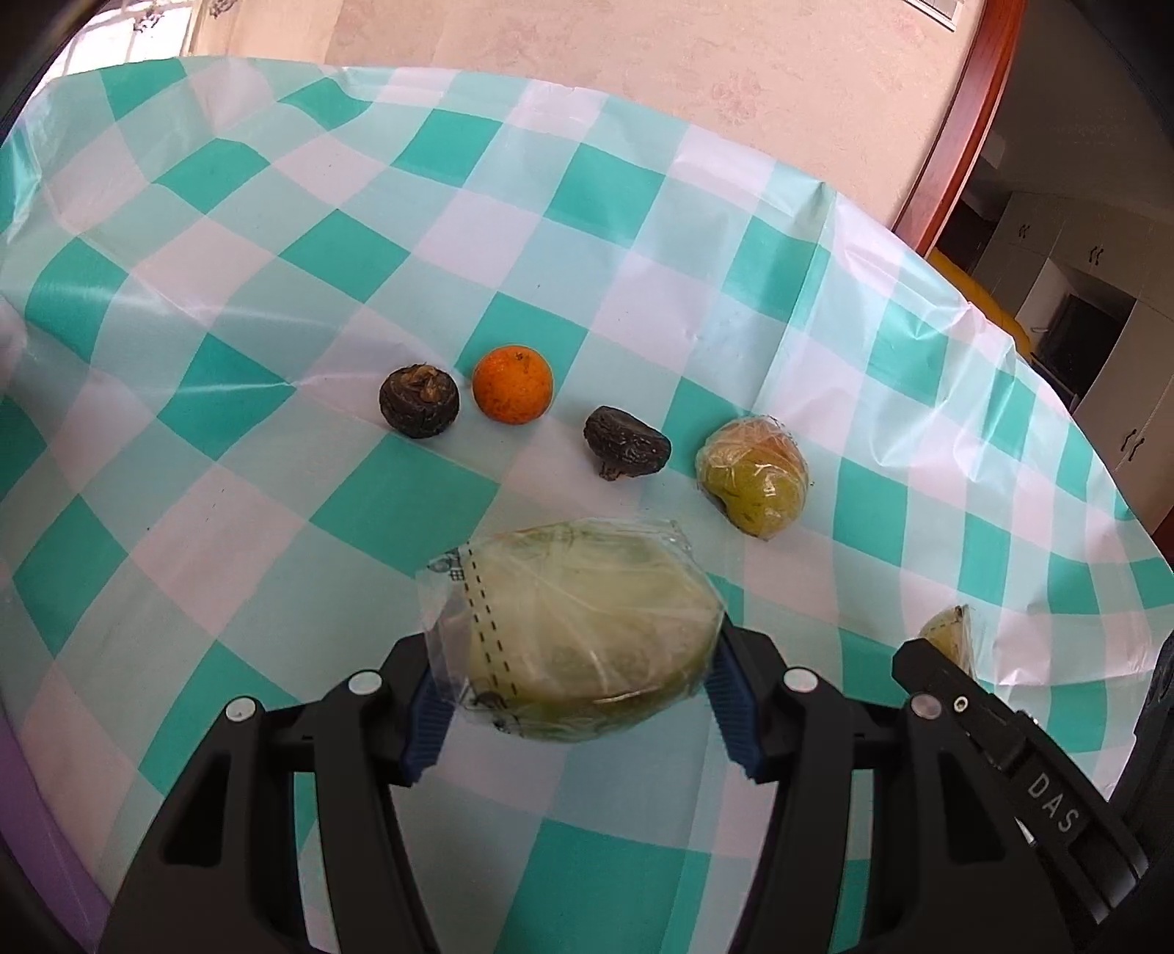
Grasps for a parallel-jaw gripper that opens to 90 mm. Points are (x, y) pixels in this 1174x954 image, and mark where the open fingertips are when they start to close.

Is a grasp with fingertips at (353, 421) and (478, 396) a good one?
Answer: No

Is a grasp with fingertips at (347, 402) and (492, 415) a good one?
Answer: No

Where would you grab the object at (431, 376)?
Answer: [[372, 393], [464, 430]]

